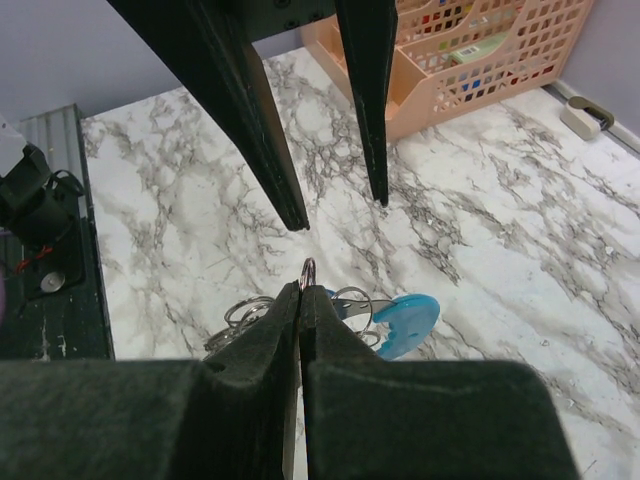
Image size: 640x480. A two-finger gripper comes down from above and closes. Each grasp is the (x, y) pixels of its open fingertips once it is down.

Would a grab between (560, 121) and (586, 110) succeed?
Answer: Yes

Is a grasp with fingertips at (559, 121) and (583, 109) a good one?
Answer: Yes

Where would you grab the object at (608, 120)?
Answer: [[571, 137], [620, 126]]

